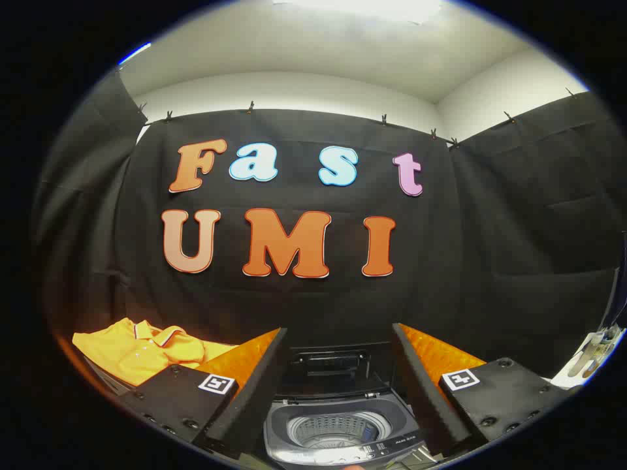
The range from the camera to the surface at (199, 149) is 1084 mm.
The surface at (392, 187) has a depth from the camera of 1204 mm.
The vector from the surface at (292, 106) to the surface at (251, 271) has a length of 1523 mm.
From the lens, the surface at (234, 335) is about 921 mm away.
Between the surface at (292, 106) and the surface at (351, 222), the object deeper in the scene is the surface at (292, 106).
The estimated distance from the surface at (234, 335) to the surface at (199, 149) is 1214 mm.
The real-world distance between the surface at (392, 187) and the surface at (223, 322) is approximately 1281 mm.
